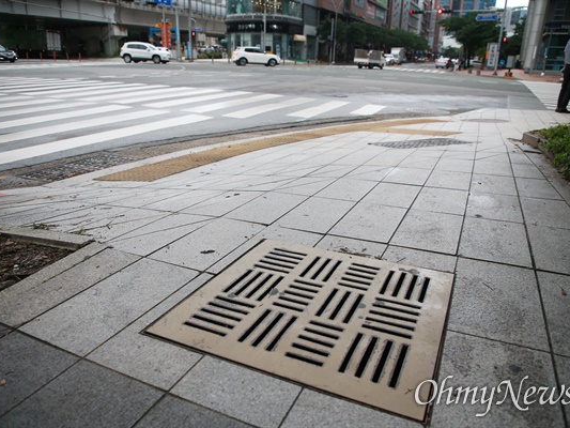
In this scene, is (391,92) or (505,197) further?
(391,92)

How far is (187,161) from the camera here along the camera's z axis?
6856 millimetres

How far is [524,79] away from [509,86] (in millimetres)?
11169

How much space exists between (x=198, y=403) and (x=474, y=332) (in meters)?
1.52

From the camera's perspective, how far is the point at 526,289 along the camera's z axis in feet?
9.36

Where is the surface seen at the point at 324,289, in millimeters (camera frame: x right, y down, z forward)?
(256, 490, 2848)

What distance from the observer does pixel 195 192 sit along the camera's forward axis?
16.5ft

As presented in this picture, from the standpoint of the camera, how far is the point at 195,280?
2.95 meters

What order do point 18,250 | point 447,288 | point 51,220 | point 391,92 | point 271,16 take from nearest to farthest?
1. point 447,288
2. point 18,250
3. point 51,220
4. point 391,92
5. point 271,16

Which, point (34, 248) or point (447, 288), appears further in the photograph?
point (34, 248)

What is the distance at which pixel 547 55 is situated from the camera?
4355 centimetres

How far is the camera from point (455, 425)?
183 cm

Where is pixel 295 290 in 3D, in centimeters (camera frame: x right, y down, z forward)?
(7, 50, 285)

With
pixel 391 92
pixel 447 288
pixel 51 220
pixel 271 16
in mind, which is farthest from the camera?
pixel 271 16

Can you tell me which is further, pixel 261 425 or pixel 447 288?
pixel 447 288

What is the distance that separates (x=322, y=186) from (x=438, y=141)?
402cm

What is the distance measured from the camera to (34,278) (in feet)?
9.60

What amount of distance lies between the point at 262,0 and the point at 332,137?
203 ft

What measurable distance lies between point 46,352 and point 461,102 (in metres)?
17.2

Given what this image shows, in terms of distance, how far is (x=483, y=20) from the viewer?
56.4 m

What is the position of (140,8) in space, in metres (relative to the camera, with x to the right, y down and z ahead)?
(-19.71, -28.09, 59.26)

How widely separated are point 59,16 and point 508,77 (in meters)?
45.4

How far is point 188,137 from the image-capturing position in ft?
30.1
